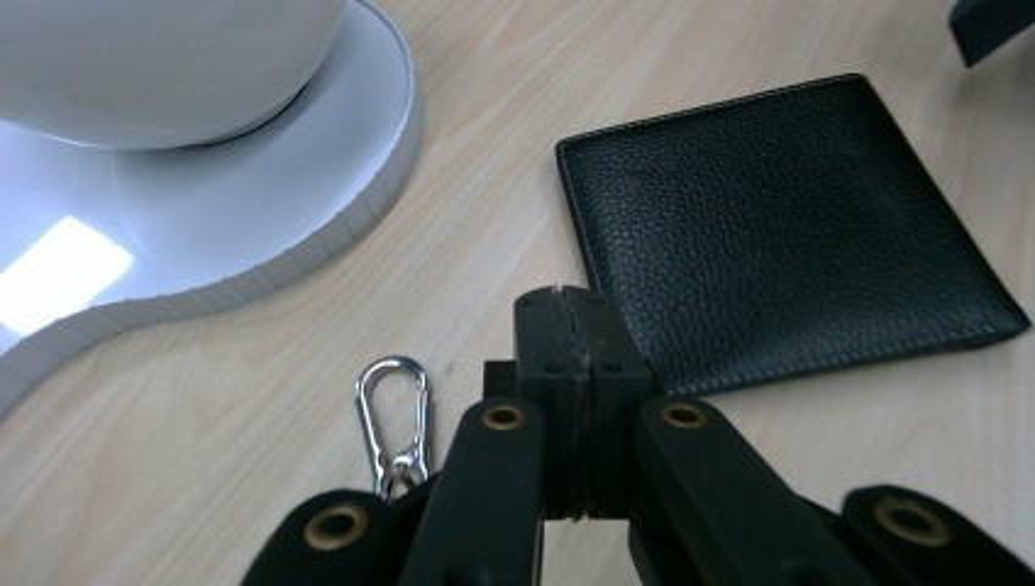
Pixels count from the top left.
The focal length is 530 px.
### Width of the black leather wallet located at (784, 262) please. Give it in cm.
About 11.1 centimetres

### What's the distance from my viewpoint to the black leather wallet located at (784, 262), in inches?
About 6.1 inches

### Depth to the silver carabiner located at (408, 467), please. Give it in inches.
About 5.7 inches

